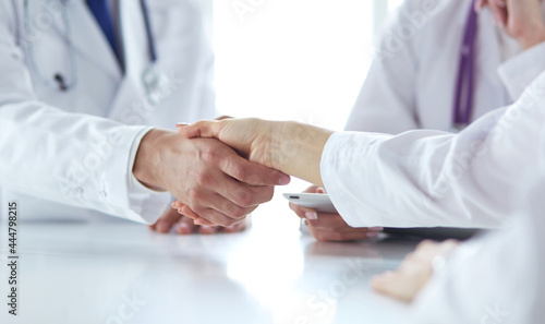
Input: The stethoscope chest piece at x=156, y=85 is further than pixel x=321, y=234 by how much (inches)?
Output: about 9.5 inches
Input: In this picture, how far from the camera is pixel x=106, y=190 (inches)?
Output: about 40.6 inches
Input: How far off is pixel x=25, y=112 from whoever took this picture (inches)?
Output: about 42.7 inches
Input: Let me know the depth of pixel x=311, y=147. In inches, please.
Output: about 35.9 inches
